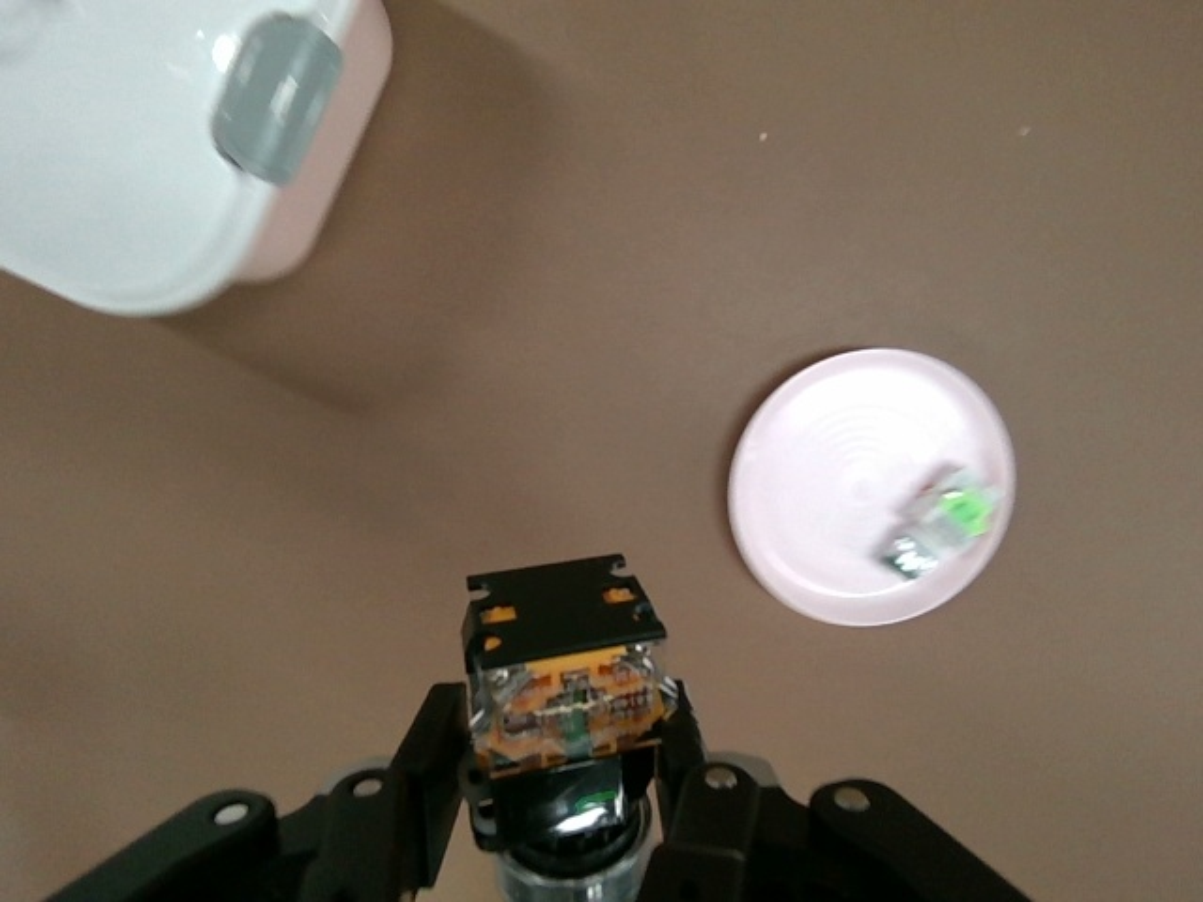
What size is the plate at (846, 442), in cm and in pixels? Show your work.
Physical size ≈ 18.8 cm
Edge pixels: (730, 486), (1014, 486)
Size in the image = 1014 - 730 = 284 px
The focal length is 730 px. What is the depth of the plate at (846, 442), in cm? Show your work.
Depth = focal length × physical size / size in the image = 730 × 18.8 / 284 = 48.3 cm
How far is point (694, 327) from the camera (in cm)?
47.5
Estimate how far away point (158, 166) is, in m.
0.31
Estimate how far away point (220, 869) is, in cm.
9.9
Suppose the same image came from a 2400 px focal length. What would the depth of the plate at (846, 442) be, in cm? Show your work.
Depth = focal length × physical size / size in the image = 2400 × 18.8 / 284 = 158.9 cm
